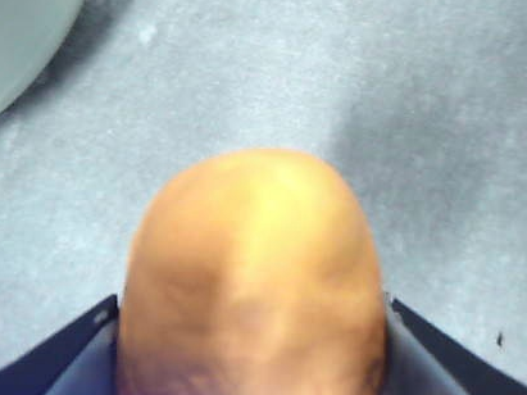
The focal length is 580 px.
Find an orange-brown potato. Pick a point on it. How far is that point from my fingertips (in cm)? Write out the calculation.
Where the fingertips would meet: pixel (249, 309), depth: about 13.4 cm
Orange-brown potato: pixel (253, 337), depth: about 9.4 cm
Forward = object depth - fingertip depth = 9.4 - 13.4 = -4.0 cm
Right of the fingertips: about 0.1 cm
Down from the fingertips: about -0.3 cm
Straight-line distance = sqrt(forward^2 + right^2 + down^2) = sqrt((-4.0)^2 + 0.1^2 + (-0.3)^2) = 4.0 cm
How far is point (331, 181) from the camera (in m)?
0.121
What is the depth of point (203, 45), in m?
0.266
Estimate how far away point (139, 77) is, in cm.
27.1
